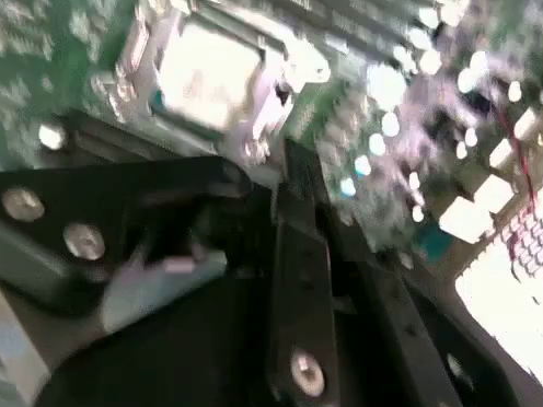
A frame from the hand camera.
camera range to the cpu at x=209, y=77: 21 centimeters
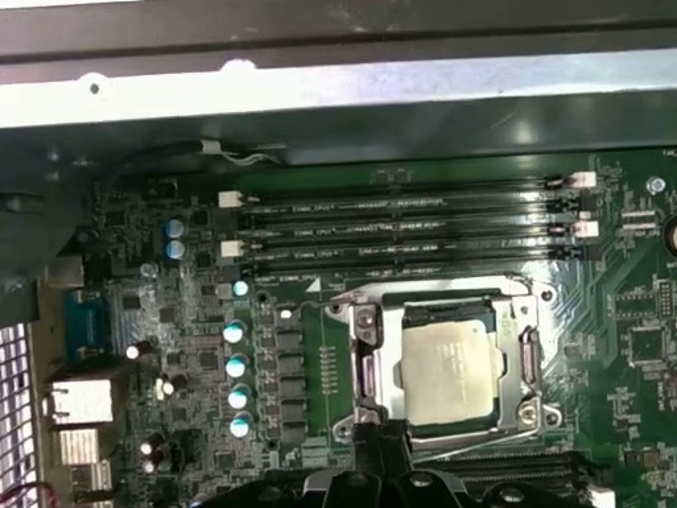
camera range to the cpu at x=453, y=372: 23 centimeters
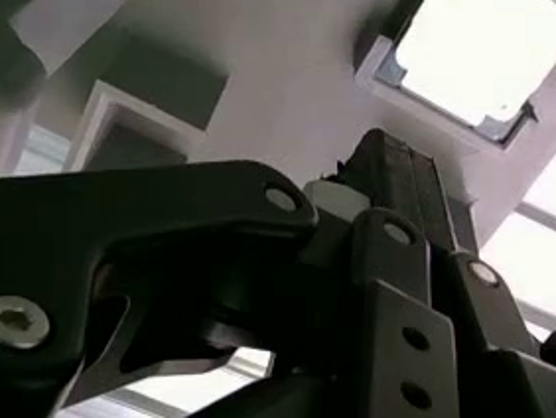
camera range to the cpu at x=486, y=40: 23 centimeters
